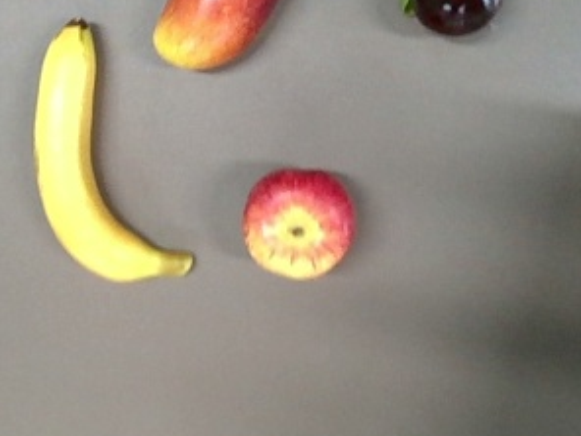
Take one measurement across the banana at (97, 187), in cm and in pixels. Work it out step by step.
Actual size ≈ 16.3 cm
Edge pixels: (43, 67), (139, 280)
Apparent size = sqrt((139 - 43)^2 + (280 - 67)^2) = 234 px
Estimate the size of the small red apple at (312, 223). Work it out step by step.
Actual size ≈ 7.0 cm
Edge pixels: (244, 223), (354, 223)
Apparent size = 354 - 244 = 110 px
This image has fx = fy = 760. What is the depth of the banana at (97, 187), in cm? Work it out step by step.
Distance = focal length * actual size / apparent size = 760 * 16.3 / 234 = 52.9 cm
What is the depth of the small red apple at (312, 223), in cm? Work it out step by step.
Distance = focal length * actual size / apparent size = 760 * 7.0 / 110 = 48.4 cm
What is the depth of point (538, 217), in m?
0.526
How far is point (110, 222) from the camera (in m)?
0.540
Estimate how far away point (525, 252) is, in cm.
53.2
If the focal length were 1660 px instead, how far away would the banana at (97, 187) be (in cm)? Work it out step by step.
Distance = focal length * actual size / apparent size = 1660 * 16.3 / 234 = 115.6 cm
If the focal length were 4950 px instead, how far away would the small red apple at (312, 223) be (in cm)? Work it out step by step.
Distance = focal length * actual size / apparent size = 4950 * 7.0 / 110 = 315.0 cm
